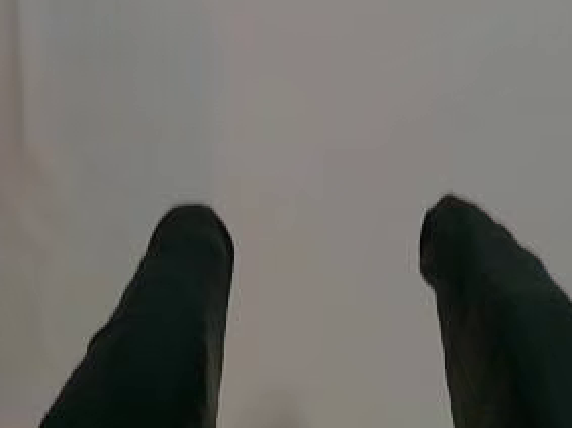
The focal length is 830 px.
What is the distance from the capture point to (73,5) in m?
0.379

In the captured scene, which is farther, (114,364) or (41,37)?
(41,37)

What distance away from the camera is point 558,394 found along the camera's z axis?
7.1 centimetres

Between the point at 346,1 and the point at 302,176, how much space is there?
85 mm

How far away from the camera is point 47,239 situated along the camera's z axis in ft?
1.057

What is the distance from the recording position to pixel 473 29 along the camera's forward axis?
0.317m

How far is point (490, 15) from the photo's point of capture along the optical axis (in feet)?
1.042

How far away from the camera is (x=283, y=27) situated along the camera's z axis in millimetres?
343

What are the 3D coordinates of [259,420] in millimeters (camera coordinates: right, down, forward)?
(-9, 65, 271)

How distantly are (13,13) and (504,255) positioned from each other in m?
0.349

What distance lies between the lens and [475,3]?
1.056ft

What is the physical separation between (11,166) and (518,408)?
0.304m

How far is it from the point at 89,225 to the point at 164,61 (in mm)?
80

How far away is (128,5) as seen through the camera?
0.371m

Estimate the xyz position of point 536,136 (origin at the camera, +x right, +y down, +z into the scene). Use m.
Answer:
(0.088, -0.028, 0.290)

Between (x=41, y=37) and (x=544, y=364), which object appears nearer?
(x=544, y=364)

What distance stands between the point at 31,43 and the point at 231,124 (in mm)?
116

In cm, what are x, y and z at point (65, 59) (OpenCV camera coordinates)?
(-10.0, -7.0, 36.4)

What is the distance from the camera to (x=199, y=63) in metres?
0.345
